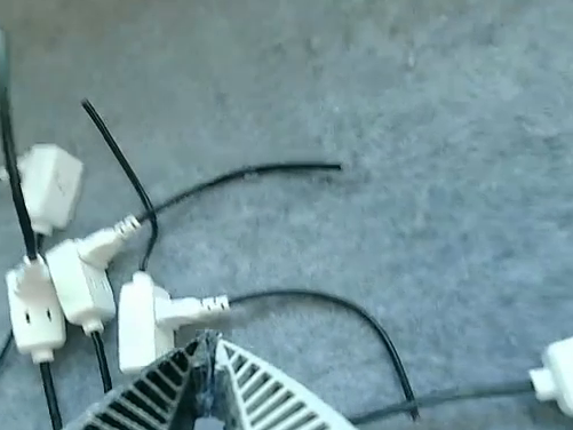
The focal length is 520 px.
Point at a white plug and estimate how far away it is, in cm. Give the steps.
Pixel: (566, 380)
Edge pixels: (563, 340), (563, 412)
Size in the image = 412 - 340 = 72 px
True size ≈ 2.8 cm
Distance = focal length × true size / size in the image = 520 × 2.8 / 72 = 20.2 cm
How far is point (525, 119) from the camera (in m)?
0.243
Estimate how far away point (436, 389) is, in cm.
22.8
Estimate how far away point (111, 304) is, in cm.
30.2
